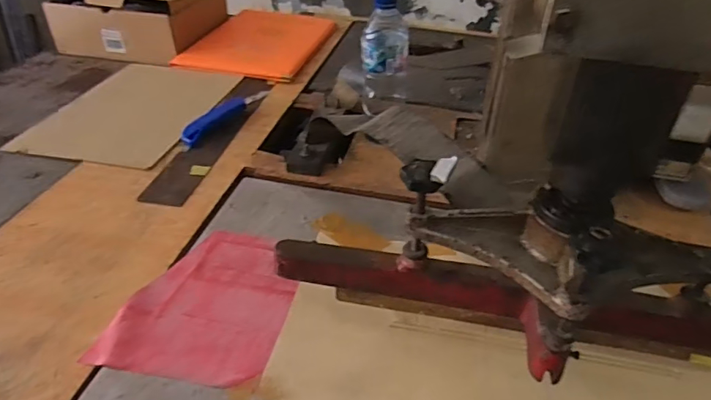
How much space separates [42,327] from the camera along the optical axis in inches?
20.23

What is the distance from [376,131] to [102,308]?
0.333 metres

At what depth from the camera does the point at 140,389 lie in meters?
0.459

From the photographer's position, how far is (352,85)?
0.838 metres

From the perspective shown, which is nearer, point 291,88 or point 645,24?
point 645,24

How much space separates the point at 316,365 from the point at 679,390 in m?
0.345

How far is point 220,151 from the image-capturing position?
767 mm

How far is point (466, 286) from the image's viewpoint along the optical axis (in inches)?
17.75

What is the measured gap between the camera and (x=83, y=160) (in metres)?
0.744

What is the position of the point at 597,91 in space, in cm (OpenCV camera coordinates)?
(15.2, -6.8, 30.1)

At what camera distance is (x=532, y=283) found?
37.2 centimetres

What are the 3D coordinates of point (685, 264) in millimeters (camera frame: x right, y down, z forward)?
(264, 51, 384)

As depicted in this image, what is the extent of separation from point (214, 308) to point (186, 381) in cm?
8.3

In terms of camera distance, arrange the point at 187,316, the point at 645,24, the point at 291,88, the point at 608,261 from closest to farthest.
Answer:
the point at 645,24, the point at 608,261, the point at 187,316, the point at 291,88

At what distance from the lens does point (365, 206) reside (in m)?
0.659

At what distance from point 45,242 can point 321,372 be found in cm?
36.6

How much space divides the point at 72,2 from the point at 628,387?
1117 millimetres

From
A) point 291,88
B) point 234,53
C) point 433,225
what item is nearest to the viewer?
point 433,225

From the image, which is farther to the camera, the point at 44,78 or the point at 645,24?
the point at 44,78

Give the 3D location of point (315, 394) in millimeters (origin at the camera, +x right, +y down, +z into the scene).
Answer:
(-33, 171, 452)

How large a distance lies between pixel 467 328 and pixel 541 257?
0.147 m

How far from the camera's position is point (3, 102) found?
0.912 metres

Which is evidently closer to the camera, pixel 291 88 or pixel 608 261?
pixel 608 261
